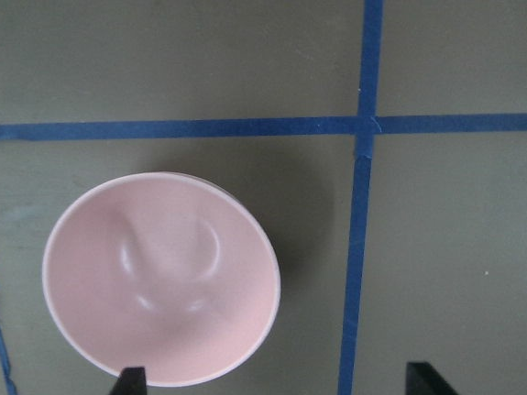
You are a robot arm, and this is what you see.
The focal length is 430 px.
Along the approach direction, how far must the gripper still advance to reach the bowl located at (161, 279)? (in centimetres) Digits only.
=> 10.6
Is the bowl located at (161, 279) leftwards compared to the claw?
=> yes
